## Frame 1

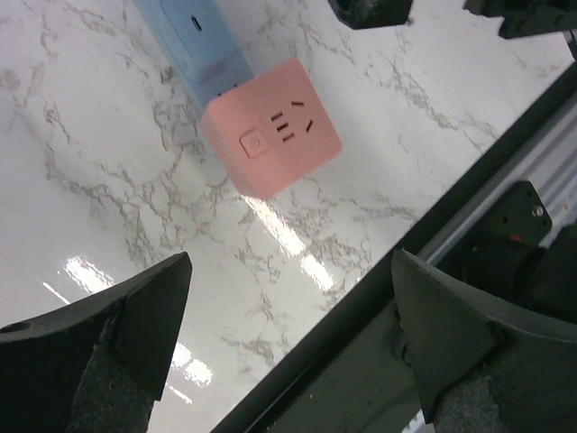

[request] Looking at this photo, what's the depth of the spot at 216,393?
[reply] 285 mm
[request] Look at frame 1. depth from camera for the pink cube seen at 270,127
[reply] 191 mm
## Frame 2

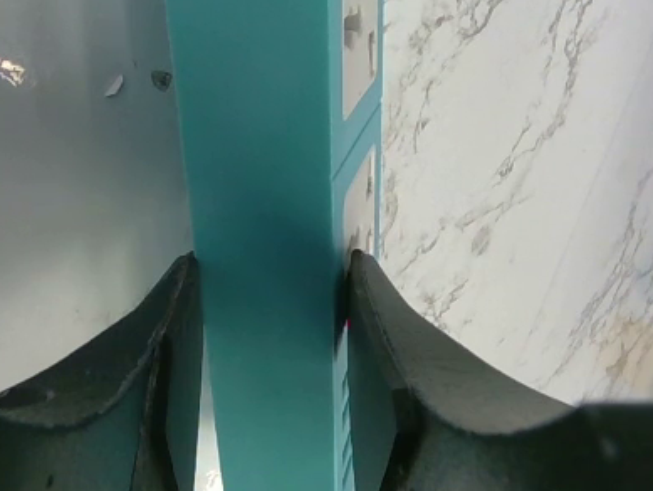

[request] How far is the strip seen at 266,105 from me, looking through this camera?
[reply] 115 mm
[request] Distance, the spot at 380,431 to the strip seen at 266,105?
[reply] 57 mm
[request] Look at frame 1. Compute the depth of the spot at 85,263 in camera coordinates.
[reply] 245 mm
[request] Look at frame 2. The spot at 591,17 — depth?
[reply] 267 mm
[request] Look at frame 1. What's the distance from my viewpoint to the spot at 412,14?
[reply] 309 mm
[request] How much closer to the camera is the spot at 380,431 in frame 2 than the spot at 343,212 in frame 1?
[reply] 210 mm
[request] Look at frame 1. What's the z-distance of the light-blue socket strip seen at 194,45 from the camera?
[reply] 190 mm
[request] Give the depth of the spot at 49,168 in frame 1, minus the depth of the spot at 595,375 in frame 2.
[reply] -194 mm
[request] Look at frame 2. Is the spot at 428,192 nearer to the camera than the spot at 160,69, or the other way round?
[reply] the spot at 160,69
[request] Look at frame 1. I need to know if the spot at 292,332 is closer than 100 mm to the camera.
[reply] no
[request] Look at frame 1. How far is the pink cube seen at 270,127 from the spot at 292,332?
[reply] 184 mm
